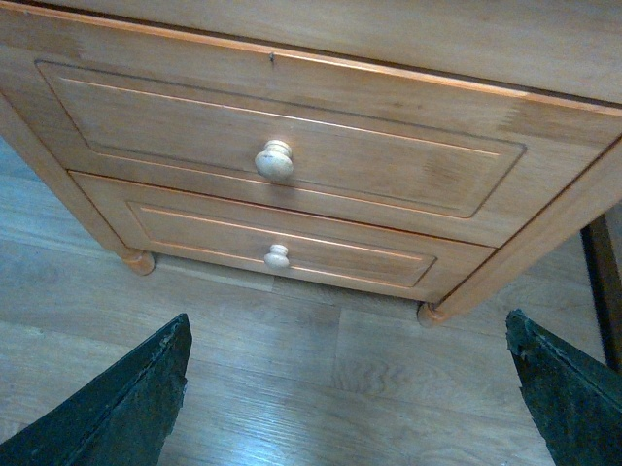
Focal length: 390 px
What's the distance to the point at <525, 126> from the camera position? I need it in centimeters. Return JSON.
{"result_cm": 20.6}

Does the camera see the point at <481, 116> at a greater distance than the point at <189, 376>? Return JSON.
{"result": false}

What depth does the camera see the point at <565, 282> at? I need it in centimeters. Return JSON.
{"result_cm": 59.7}

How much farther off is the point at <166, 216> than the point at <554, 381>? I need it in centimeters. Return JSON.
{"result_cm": 28.9}

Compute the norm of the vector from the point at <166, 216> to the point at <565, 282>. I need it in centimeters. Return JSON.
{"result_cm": 58.7}

